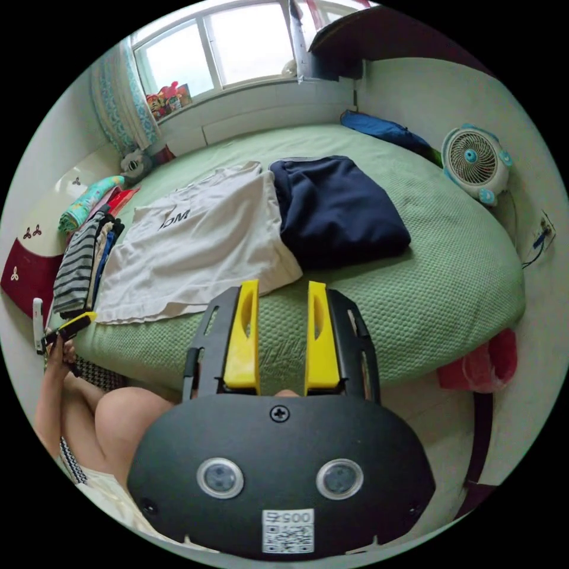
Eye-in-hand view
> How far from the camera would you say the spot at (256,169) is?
41.9cm
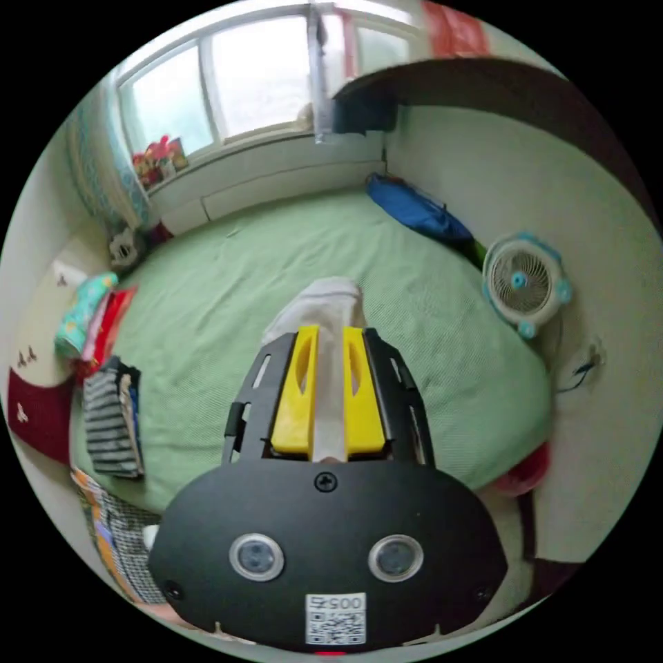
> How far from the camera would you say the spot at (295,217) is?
91.7cm
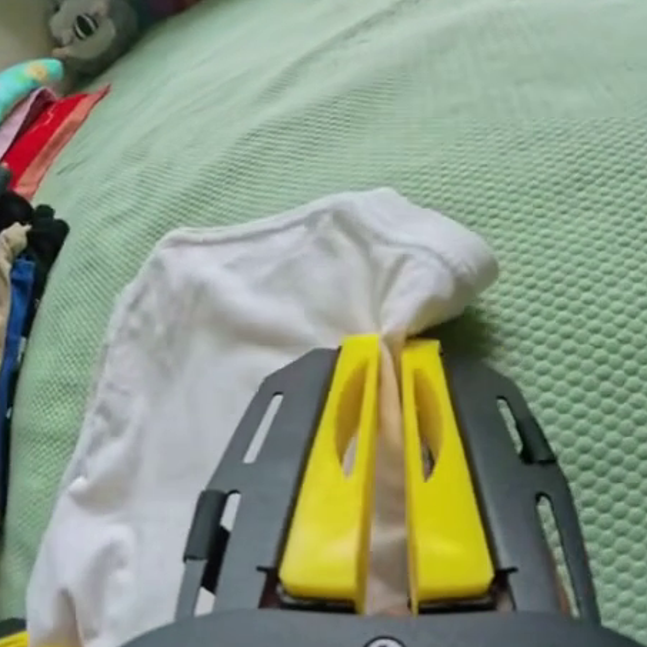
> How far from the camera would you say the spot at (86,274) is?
40.5cm
